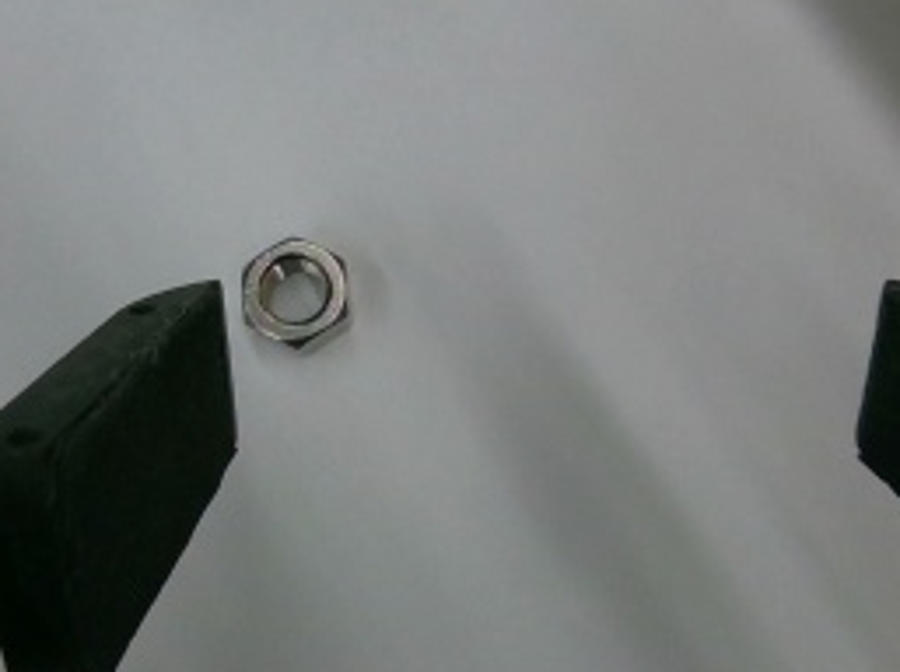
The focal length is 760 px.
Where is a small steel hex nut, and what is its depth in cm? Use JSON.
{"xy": [292, 260], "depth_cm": 15.9}
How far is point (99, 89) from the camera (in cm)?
17.3
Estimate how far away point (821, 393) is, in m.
0.170
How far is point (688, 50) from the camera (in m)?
0.190
